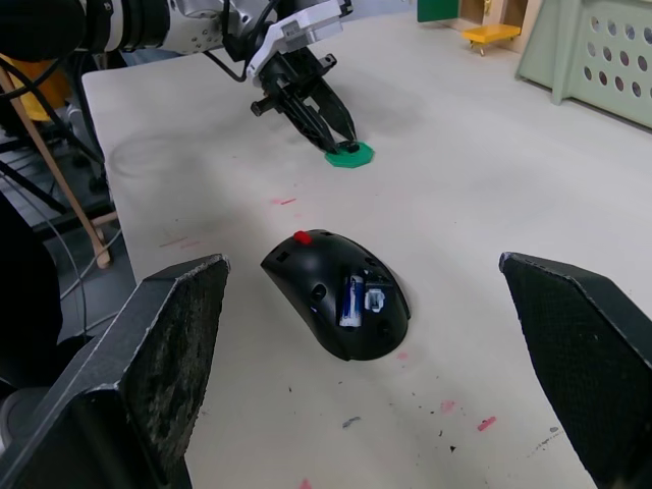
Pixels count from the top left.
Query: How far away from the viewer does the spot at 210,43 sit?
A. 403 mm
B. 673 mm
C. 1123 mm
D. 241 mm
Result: A
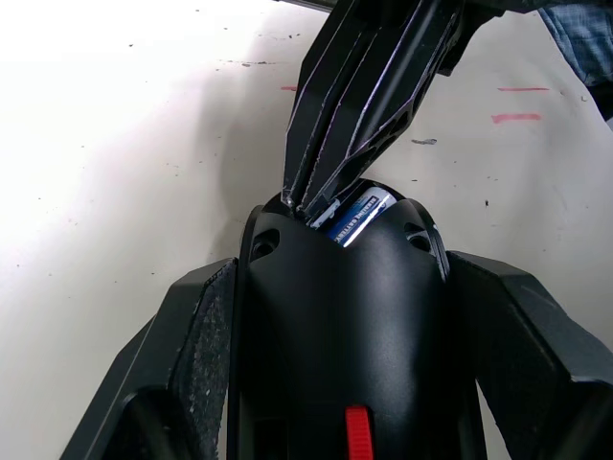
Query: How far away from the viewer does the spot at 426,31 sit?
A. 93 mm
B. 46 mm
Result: A
